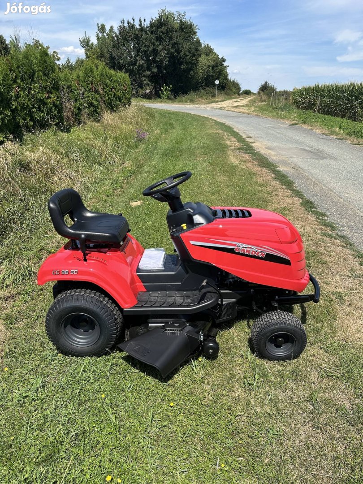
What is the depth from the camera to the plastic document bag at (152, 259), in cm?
304.9
